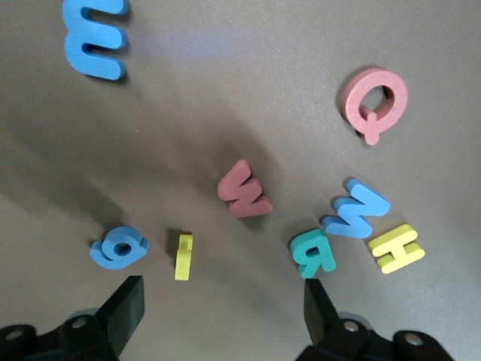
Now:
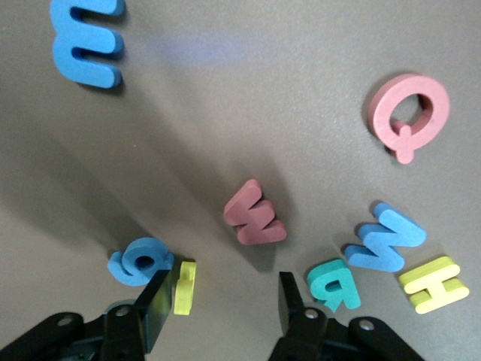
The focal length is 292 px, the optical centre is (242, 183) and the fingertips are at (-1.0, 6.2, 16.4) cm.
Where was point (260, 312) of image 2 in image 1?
[250, 276]
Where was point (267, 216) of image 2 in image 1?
[255, 192]
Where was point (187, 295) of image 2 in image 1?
[186, 262]
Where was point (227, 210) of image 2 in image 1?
[220, 187]
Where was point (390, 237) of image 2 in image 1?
[360, 208]
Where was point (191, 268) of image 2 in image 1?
[188, 240]
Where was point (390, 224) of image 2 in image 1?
[360, 197]
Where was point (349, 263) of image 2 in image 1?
[326, 232]
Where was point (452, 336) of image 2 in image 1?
[412, 292]
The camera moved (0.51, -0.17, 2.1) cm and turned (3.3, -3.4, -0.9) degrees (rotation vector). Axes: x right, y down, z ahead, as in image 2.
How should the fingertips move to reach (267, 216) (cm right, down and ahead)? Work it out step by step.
Match in image 1: (255, 192)
Lens distortion: small
With the camera's turn undone = (255, 192) rotated by (-3.3, 3.4, 0.9) degrees = (272, 209)
Shift in y = 209 − 216 = -7 px, too small to triangulate
Depth by eye ≈ 14.7 cm
Right of the camera = (x − centre x) × depth ÷ focal length = (267 − 242) × 14.7 ÷ 292 = 1.3 cm
Down from the camera = (y − centre y) × depth ÷ focal length = (216 − 183) × 14.7 ÷ 292 = 1.7 cm
From the fingertips = (right, down, depth) − fingertips = (1.3, 1.7, 14.7) − (-1.0, 6.2, 16.4) = (2.3, -4.5, -1.7) cm
Between the fingers? no
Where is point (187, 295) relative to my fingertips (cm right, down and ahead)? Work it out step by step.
Match in image 1: (186, 262)
Lens distortion: small
With the camera's turn undone = (186, 262) rotated by (-3.3, 3.4, 0.9) degrees = (202, 279)
Shift in y = 279 − 295 = -16 px
Pixels from centre = 279 − 183 = 96 px
Depth = (focal length × move down − pixels from centre × move ahead) ÷ shift = (292 × (-0.17) − 96 × 2.1) ÷ (-16) = (-49.64 − 201.6) ÷ (-16) = -251.24 ÷ (-16) = 15.7 cm
Right of the camera = (x − centre x) × depth ÷ focal length = (187 − 242) × 15.7 ÷ 292 = -3.0 cm
Down from the camera = (y − centre y) × depth ÷ focal length = (295 − 183) × 15.7 ÷ 292 = 6.0 cm
From the fingertips = (right, down, depth) − fingertips = (-3.0, 6.0, 15.7) − (-1.0, 6.2, 16.4) = (-2.0, -0.2, -0.7) cm
Between the fingers? yes
